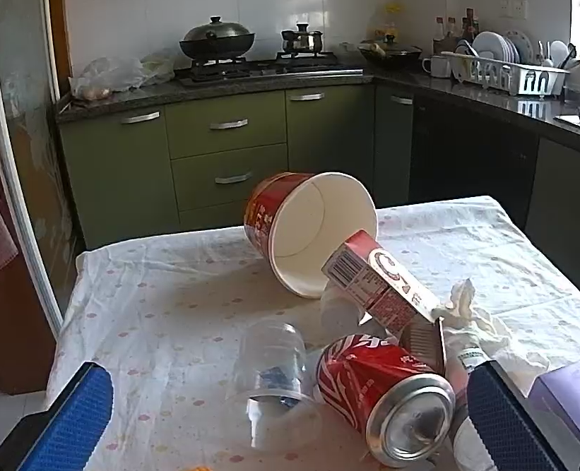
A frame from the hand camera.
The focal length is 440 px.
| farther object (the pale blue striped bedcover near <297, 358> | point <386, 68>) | not in the image |
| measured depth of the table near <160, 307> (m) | 0.46 |
